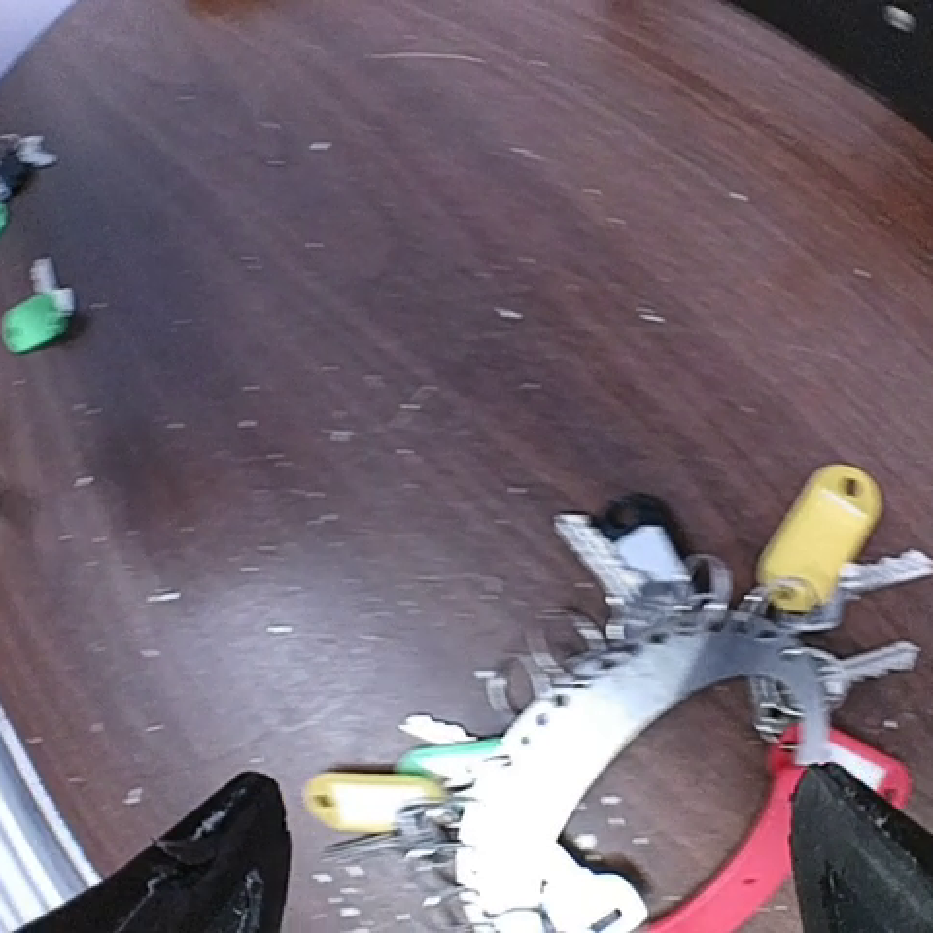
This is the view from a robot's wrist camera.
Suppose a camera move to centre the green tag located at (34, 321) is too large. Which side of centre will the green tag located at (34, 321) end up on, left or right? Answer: right
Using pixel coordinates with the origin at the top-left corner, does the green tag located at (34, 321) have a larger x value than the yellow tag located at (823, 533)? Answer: no
